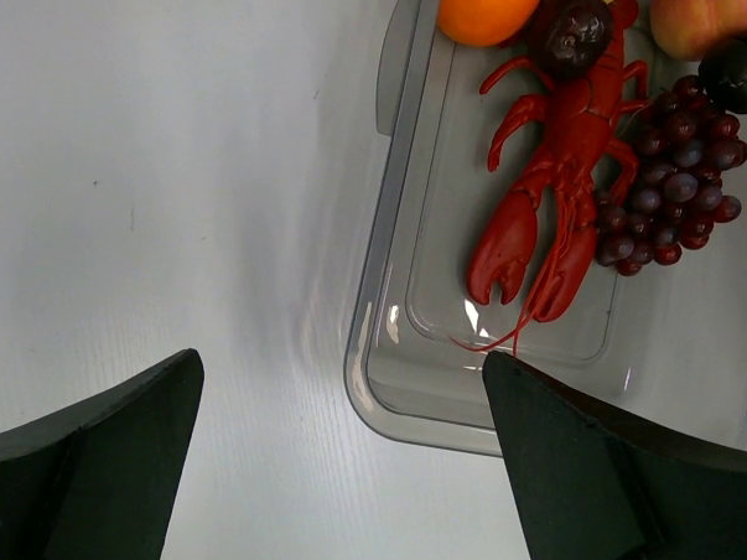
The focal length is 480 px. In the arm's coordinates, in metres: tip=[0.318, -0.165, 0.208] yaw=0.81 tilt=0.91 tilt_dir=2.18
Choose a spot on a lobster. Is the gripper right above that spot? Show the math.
Lobster: pixel (580, 112)
Spot straight below the gripper: (278, 334)
Gap right in the image ≈ 0.206 m
Gap up in the image ≈ 0.161 m
Image right, in the arm's axes = (cos(yaw), sin(yaw)) = (cos(0.81), sin(0.81)) = (0.689, 0.724)
Image up, in the arm's axes = (-sin(yaw), cos(yaw)) = (-0.724, 0.689)
Move = gap right × image right + gap up × image up = 0.206 × (0.689, 0.724) + 0.161 × (-0.724, 0.689) = (0.025, 0.260) m
Goal = tip + move = (0.318, -0.165) + (0.025, 0.260) = (0.343, 0.095) m
Distance to move = √(0.025² + 0.260²) = 0.261 m
Lined up (within 0.02 m)? 0.261 ≥ 0.02, so no
